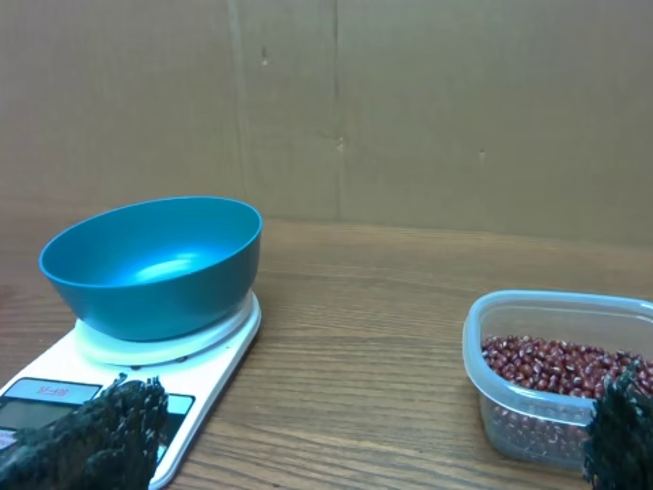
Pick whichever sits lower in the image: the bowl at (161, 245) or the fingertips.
The fingertips.
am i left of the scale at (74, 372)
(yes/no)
No.
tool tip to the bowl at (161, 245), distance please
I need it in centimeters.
40.2 centimeters.
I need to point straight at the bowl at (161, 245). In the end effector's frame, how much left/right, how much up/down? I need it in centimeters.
Left 21.9 centimeters / down 11.0 centimeters.
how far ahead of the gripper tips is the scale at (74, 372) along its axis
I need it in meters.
0.186 meters.
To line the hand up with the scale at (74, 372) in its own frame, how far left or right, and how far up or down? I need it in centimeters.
Left 23.4 centimeters / down 15.4 centimeters.
